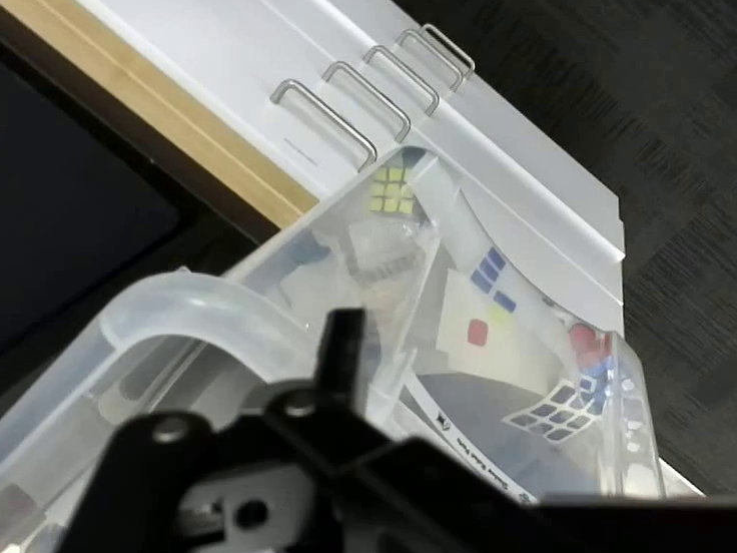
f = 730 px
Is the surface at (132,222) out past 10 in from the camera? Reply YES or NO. YES
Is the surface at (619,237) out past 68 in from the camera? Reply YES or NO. NO
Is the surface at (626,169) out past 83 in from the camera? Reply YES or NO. NO
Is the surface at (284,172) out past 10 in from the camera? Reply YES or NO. YES
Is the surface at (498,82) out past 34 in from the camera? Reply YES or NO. YES
